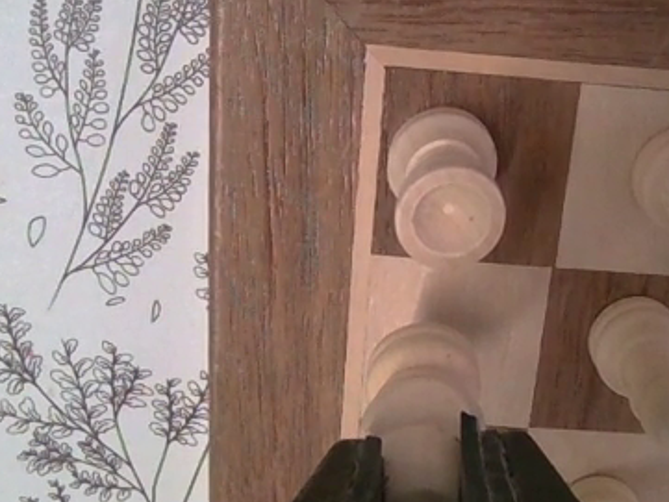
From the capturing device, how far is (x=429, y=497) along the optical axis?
89 mm

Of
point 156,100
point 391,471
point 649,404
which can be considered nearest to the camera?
point 391,471

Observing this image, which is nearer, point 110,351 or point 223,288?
point 223,288

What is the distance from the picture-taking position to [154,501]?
181mm

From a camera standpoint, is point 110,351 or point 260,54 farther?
point 110,351

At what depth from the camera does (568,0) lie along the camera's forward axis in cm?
11.3

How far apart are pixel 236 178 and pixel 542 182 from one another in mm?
49

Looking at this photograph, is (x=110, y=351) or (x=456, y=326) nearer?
(x=456, y=326)

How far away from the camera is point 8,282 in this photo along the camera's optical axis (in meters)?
0.165

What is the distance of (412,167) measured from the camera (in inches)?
4.21

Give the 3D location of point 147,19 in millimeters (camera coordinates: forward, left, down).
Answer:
(144, 33, -42)

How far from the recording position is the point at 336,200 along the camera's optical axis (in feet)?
0.419

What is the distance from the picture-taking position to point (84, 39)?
146 millimetres

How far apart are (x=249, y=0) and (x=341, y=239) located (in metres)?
0.040

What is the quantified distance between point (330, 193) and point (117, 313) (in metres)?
0.061

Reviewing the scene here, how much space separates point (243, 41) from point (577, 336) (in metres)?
0.073

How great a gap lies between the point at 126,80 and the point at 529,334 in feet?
0.280

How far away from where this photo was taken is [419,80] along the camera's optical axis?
0.119m

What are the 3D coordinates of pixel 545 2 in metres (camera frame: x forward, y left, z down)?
(0.113, -0.031, -0.037)

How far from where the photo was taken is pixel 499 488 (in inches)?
3.04

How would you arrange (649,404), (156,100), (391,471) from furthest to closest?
(156,100), (649,404), (391,471)

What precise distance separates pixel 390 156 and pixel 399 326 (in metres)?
0.031

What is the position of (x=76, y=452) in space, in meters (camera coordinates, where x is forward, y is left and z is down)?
(0.178, 0.054, 0.042)
